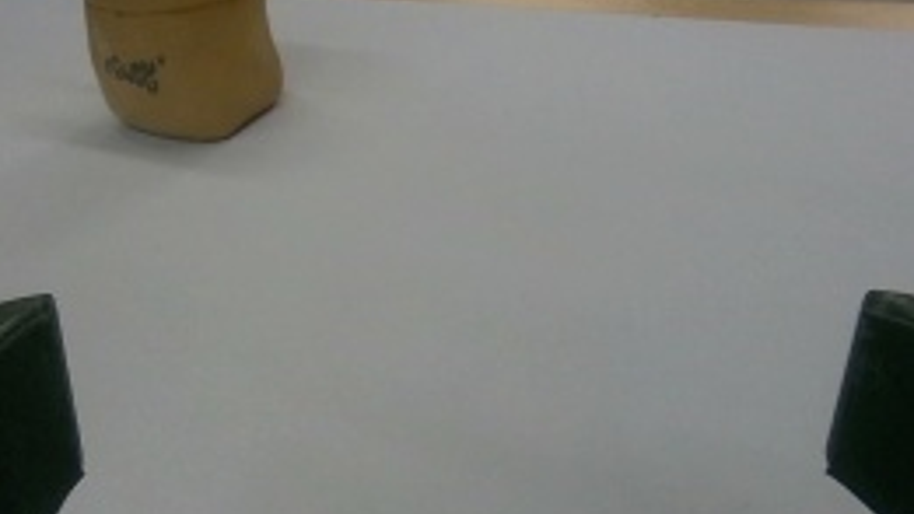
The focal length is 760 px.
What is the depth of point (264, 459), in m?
0.20
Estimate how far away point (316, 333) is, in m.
0.23
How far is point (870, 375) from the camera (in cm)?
8.2
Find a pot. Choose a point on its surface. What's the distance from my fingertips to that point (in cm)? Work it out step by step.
Where the fingertips would meet: pixel (458, 383), depth ≈ 11.2 cm
Pot: pixel (180, 29), depth ≈ 30.9 cm
Forward = object depth - fingertip depth = 30.9 - 11.2 = 19.7 cm
Right of the fingertips ≈ -9.7 cm
Down from the fingertips ≈ -13.2 cm
Straight-line distance = sqrt(forward^2 + right^2 + down^2) = sqrt(19.7^2 + (-9.7)^2 + (-13.2)^2) = 25.6 cm
